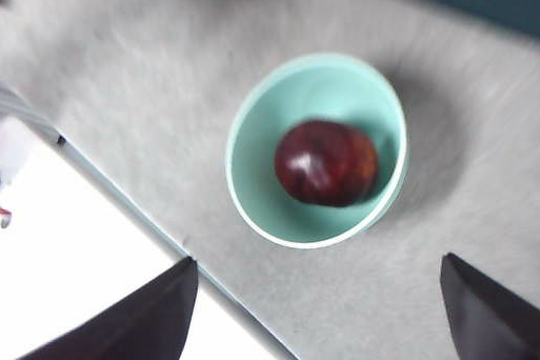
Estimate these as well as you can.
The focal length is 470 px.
the teal bowl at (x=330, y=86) lateral position vs fingertips ... right by 0.3 in
fingertips to the dark maroon plum along approach axis ... 6.0 in
remaining fingertip advance to the teal bowl ... 8.4 in
